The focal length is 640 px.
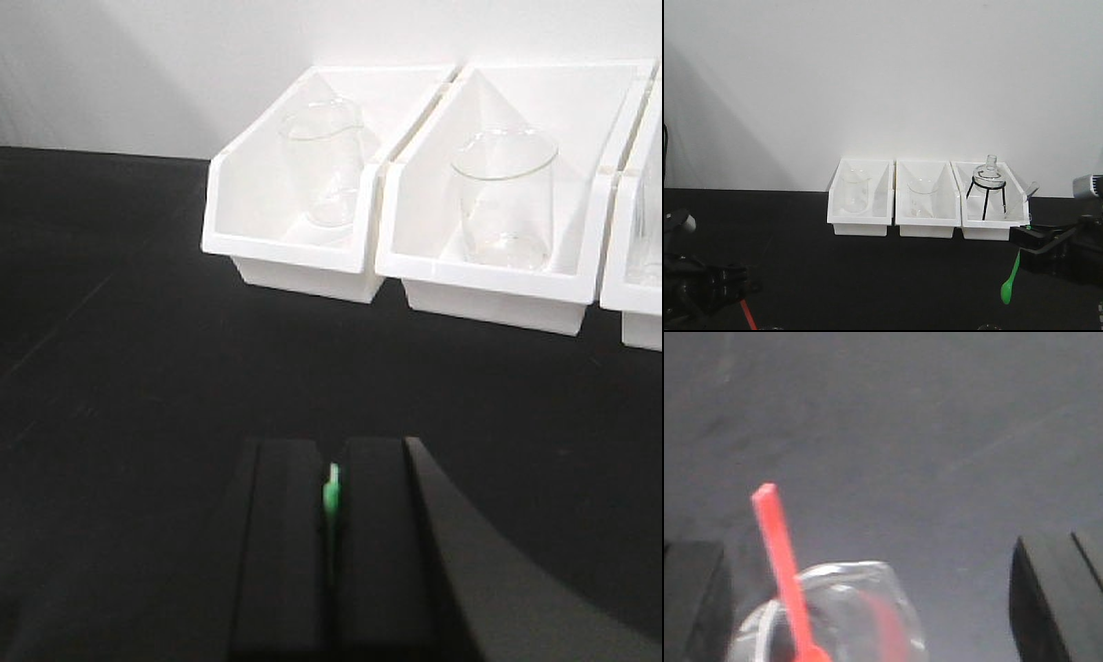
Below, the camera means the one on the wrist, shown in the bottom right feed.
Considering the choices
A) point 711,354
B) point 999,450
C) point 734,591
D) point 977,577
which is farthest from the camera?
point 999,450

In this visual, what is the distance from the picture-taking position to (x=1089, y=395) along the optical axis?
39.4 centimetres

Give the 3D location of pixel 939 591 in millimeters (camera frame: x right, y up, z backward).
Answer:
(27, -45, -320)

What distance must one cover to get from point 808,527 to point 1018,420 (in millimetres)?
142

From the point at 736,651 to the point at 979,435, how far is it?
170 mm

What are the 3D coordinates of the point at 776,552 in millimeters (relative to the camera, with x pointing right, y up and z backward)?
(-31, -16, -192)

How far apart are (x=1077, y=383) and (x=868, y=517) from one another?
0.169 m

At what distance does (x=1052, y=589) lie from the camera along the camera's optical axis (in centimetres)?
9.7

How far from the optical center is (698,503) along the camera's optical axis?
287 millimetres

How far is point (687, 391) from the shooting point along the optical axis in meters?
0.298

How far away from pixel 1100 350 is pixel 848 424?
188 mm

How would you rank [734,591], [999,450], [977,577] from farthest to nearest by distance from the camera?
[999,450] → [977,577] → [734,591]

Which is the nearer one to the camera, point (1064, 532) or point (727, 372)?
point (727, 372)

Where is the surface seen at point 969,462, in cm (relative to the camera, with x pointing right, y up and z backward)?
(4.7, 1.9, -34.8)

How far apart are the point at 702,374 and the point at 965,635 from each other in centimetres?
17.8

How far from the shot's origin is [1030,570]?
0.339ft

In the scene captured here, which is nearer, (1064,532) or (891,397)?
(891,397)

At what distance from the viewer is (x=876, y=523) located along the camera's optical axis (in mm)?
317

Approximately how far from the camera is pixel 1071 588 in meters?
0.098

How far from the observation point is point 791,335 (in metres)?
0.327

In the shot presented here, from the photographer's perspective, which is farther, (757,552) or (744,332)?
(744,332)

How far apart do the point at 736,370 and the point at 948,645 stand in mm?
167

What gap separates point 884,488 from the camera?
32.4cm
